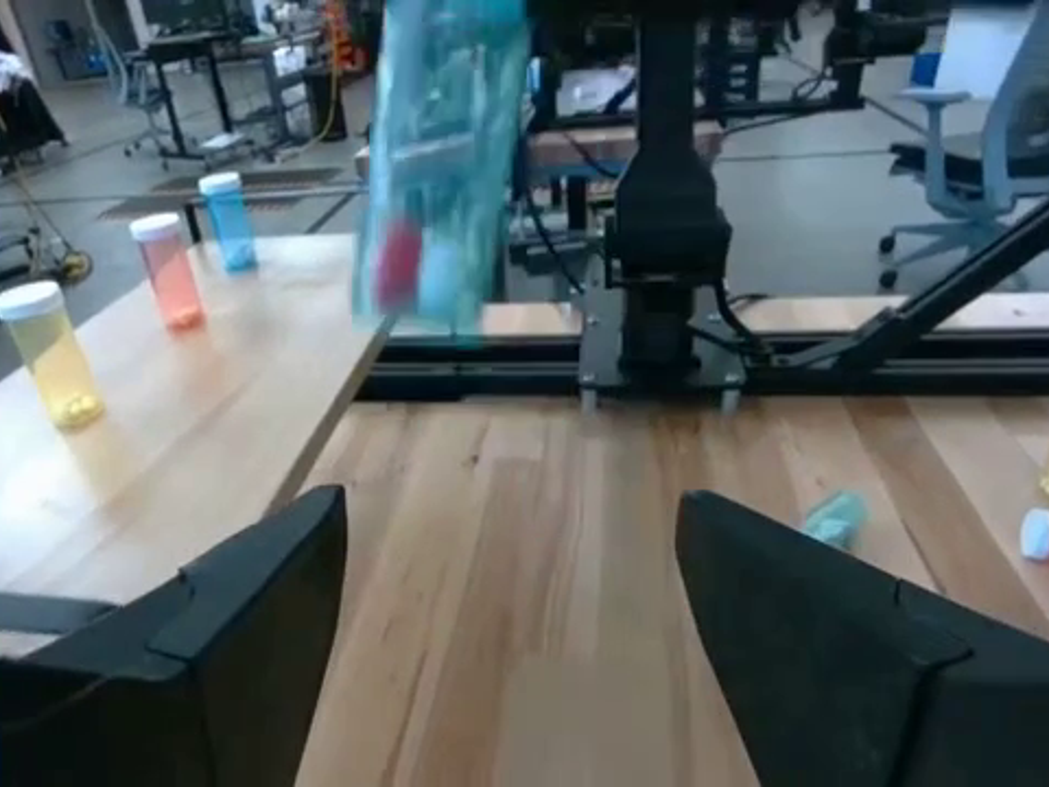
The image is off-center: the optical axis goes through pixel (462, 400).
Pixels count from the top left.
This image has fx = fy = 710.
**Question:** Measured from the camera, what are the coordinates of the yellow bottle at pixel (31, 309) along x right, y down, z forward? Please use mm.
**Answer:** [-178, -37, 291]

